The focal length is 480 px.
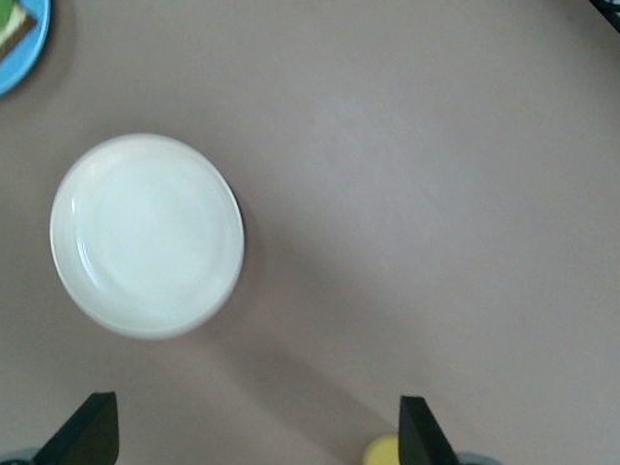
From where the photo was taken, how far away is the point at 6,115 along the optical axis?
0.494m

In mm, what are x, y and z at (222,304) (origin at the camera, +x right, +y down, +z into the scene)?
(-91, 75, 498)

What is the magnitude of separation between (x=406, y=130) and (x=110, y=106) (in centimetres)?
30.2

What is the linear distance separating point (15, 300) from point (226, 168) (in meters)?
0.276

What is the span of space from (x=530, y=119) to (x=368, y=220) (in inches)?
7.18

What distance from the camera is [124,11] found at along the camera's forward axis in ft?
1.570

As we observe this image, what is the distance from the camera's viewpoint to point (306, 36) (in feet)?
1.550

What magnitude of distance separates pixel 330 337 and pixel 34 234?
335 millimetres

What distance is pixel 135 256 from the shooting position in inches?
19.43

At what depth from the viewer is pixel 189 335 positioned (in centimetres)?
50.4

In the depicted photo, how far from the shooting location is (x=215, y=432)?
510mm

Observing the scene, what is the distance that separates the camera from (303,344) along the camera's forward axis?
49.7cm

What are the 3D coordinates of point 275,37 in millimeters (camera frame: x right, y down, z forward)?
(-34, -193, 474)

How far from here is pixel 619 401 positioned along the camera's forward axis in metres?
0.487

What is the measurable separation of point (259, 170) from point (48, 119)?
23.0cm

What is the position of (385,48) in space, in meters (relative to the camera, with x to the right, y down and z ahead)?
(0.073, -0.179, 0.470)

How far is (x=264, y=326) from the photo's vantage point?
498mm

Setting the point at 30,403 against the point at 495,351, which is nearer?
the point at 495,351

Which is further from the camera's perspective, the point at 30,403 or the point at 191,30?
the point at 30,403

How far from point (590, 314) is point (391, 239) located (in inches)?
8.29

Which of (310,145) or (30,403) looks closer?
(310,145)
